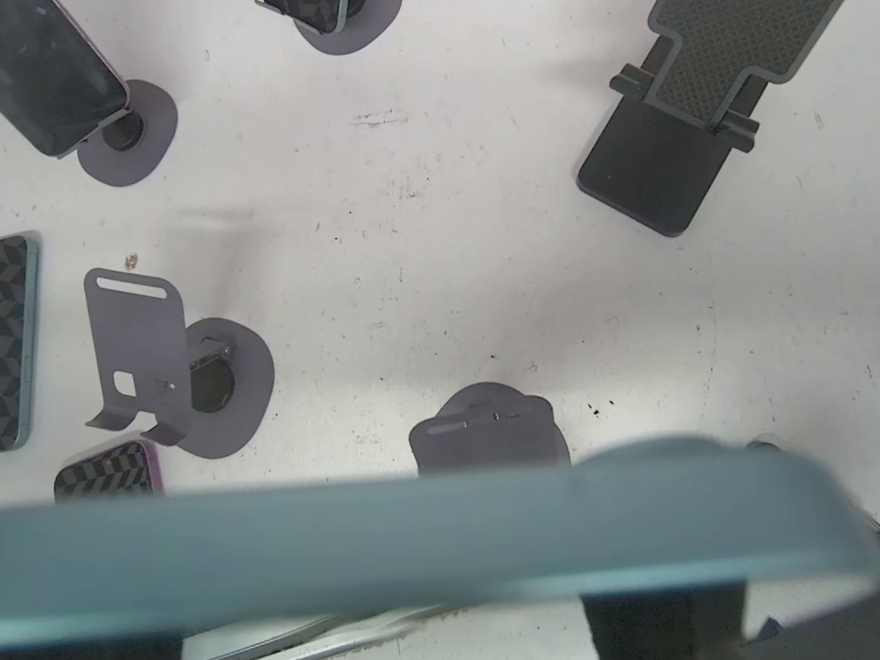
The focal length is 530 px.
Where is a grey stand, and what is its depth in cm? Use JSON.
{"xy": [184, 363], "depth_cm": 28.2}
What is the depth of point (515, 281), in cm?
33.6
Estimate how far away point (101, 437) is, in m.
0.367
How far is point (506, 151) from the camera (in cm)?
35.8
